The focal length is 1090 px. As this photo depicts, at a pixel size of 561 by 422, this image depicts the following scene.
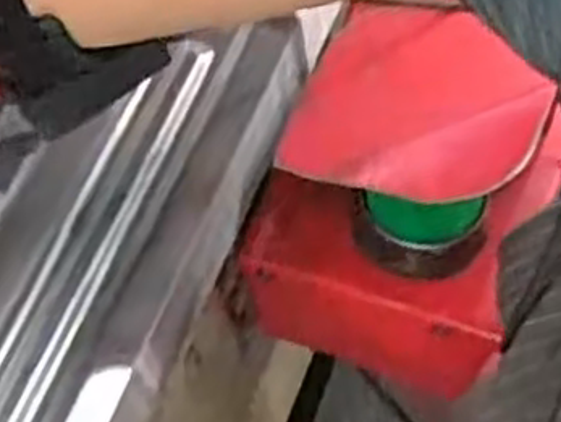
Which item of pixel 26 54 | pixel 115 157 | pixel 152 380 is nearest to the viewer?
pixel 26 54

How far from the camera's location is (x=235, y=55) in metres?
0.556

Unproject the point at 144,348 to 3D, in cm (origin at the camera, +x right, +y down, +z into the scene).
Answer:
(-6.0, 6.1, 48.8)

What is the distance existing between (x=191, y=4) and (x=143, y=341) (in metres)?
0.152

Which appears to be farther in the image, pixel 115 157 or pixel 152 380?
pixel 115 157

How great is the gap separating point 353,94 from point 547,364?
176mm

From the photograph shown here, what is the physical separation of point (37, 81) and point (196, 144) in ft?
0.346

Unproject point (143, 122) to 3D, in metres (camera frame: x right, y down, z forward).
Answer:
(-0.070, -0.046, 0.573)

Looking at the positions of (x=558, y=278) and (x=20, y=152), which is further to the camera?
(x=20, y=152)

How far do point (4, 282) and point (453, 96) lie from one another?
24.4 centimetres

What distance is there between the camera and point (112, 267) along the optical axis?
52.5 centimetres

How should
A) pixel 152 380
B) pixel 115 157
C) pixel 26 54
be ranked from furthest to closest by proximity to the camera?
pixel 115 157 > pixel 152 380 > pixel 26 54

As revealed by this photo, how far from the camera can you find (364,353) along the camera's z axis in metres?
0.632

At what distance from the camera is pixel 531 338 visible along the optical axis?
1.511ft

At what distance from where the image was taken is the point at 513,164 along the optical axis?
0.522 meters

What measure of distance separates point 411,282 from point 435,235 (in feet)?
0.132

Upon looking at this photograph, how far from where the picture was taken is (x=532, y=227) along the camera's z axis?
0.489 meters

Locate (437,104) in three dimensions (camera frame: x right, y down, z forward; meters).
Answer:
(0.079, -0.054, 0.547)

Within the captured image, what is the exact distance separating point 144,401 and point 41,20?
17.3 centimetres

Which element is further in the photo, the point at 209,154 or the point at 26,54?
the point at 209,154

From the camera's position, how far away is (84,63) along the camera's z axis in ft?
1.520

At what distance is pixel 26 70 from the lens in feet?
1.491

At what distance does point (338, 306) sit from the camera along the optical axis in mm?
604
